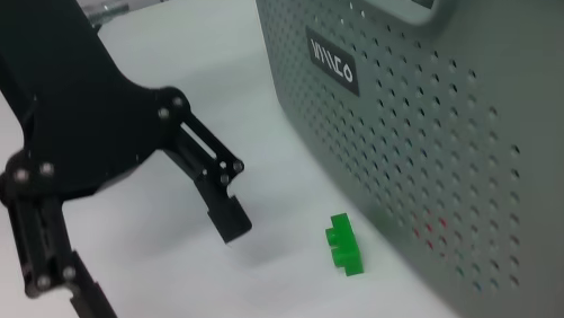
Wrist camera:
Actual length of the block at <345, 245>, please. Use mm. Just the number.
33

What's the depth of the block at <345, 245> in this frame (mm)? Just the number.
354

